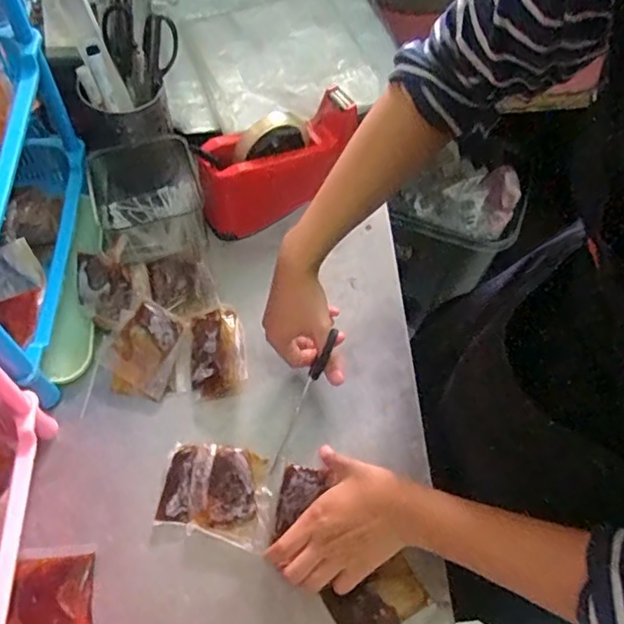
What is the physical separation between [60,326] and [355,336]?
32.3 cm

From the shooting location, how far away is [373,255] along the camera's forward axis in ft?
2.10

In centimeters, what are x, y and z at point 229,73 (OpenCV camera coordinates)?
(-10.7, -30.8, 72.5)

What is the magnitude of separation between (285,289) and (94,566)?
30.5cm

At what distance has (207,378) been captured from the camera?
56.0 centimetres

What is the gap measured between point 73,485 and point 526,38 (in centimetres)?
52.3

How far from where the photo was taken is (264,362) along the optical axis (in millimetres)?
602

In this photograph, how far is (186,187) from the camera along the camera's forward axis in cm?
69.0

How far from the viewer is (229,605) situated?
1.590 ft

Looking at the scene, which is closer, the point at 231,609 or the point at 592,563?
the point at 592,563

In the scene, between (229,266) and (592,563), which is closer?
(592,563)

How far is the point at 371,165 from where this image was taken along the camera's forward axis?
47.5 cm

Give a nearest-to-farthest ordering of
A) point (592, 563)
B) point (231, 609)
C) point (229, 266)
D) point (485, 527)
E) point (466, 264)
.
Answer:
point (592, 563) → point (485, 527) → point (231, 609) → point (229, 266) → point (466, 264)

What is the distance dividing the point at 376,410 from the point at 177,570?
24.7cm

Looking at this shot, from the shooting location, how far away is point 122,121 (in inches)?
23.51

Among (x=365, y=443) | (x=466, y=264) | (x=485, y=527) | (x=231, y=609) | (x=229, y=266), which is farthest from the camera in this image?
(x=466, y=264)

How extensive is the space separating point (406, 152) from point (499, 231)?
0.56 metres

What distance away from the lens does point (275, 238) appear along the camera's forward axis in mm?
689

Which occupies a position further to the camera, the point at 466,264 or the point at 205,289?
the point at 466,264

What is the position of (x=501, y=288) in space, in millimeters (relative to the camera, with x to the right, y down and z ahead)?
(174, -21, 528)

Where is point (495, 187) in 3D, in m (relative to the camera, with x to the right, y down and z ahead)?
(0.307, -0.209, 0.971)

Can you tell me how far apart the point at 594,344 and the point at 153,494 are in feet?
1.32

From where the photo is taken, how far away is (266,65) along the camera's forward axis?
2.391 ft
